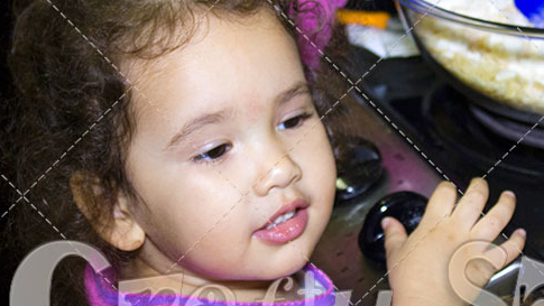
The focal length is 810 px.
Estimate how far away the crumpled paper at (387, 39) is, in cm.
92.1
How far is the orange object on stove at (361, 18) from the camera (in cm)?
92.6
